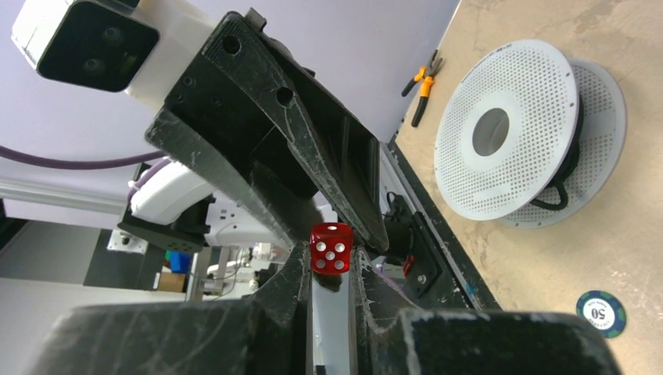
1. please estimate depth for point (456, 33)
A: 22.9 inches
B: 16.3 inches
A
2. At what distance from the camera does point (577, 75) appear?
A: 8.8 inches
B: 5.5 inches
C: 14.0 inches
C
3. What's the additional depth of point (612, 93) compared with point (241, 173)?
A: 34.2 inches
B: 19.0 inches
C: 10.5 inches
D: 5.8 inches
D
4. Is point (94, 151) located more distant from the camera compared to point (569, 158)?
A: No
B: Yes
B
5. Is the separation between point (583, 202) and the camera under 30 inches?
A: Yes
B: No
A
